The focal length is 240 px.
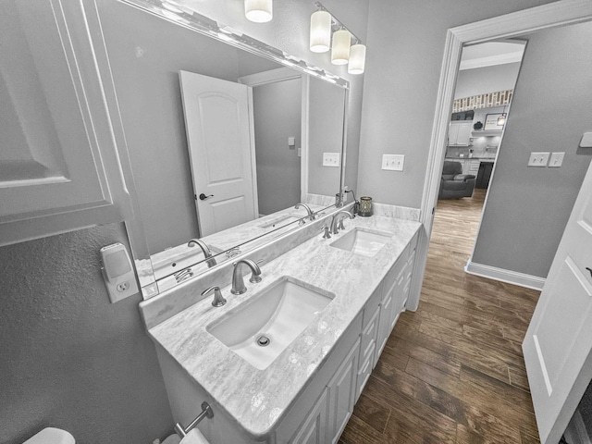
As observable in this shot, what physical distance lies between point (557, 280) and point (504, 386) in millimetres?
709

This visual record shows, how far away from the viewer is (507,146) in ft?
7.63

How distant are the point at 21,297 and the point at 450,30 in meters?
2.33

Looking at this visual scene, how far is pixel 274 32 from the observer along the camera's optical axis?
3.57ft

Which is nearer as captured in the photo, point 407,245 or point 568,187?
point 407,245

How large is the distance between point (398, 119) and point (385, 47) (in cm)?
51

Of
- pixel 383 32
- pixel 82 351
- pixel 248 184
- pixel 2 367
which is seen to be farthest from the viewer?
pixel 383 32

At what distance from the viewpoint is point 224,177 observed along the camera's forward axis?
1.06 m

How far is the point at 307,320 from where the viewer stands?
1.07m

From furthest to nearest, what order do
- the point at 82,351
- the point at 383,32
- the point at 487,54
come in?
the point at 487,54, the point at 383,32, the point at 82,351

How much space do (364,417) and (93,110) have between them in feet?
5.60

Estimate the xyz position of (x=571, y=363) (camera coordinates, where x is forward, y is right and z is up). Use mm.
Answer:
(1080, 1218, -624)

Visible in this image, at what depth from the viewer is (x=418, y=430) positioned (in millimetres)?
1262

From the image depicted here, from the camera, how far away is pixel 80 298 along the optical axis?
2.12 ft

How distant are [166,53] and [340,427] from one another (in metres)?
1.68

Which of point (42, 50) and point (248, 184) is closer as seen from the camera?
point (42, 50)

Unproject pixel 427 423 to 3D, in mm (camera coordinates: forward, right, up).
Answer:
(1294, 699, -1067)

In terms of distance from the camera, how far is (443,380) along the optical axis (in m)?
1.52

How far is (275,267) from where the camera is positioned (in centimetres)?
121

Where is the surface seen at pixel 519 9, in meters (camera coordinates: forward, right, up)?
(1.39, 1.27, 1.21)

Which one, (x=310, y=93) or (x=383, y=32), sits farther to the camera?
(x=383, y=32)

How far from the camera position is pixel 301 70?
130cm

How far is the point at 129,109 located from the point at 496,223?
3.15 meters
